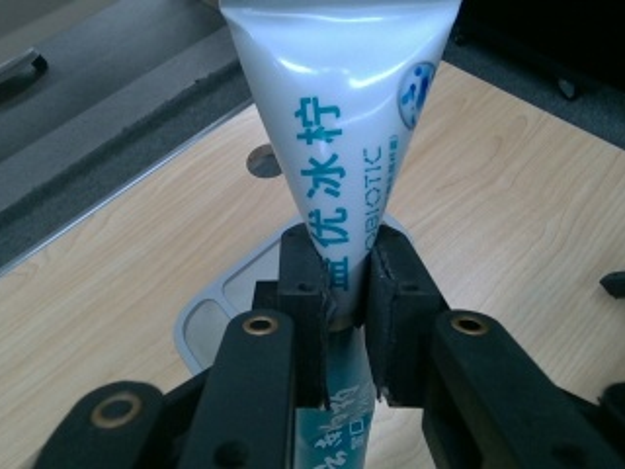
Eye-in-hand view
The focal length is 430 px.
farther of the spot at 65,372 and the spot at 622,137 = spot at 622,137
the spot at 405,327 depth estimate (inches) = 3.1
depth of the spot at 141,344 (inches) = 14.3
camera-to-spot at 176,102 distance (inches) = 57.3
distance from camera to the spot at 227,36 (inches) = 63.8
